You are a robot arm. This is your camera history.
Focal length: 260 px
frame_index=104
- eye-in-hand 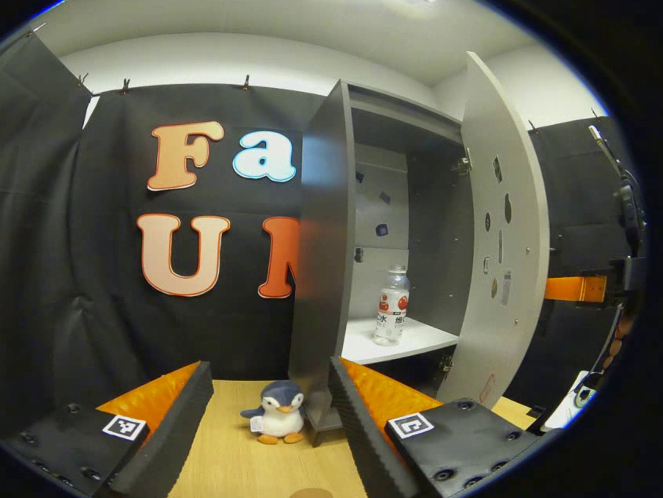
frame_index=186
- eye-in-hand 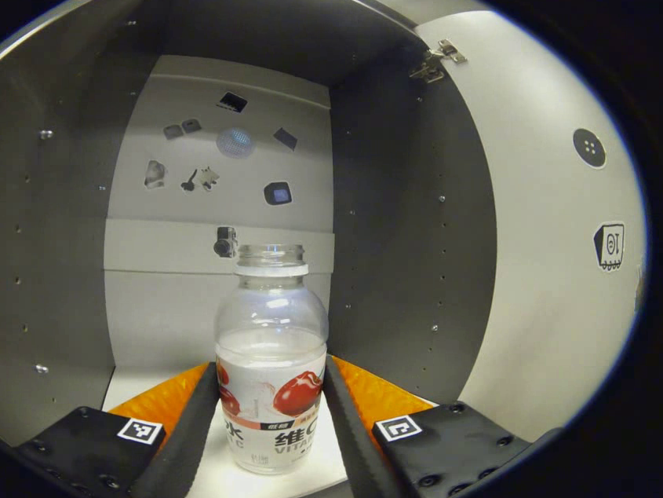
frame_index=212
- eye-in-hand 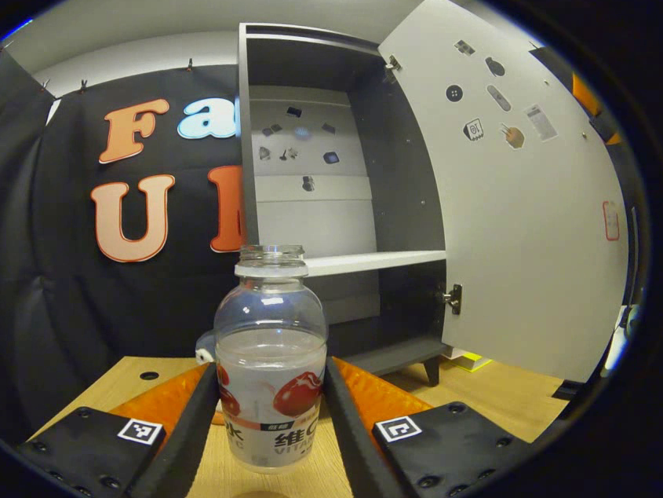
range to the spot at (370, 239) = 73.1 cm
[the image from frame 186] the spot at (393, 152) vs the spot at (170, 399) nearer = the spot at (170, 399)
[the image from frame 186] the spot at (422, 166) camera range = 29.3 cm
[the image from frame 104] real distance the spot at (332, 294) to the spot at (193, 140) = 81.8 cm
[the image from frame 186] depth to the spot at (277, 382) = 9.8 cm
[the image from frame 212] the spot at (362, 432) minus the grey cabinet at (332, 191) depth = -61.9 cm
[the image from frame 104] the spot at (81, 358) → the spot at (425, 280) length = 120.0 cm
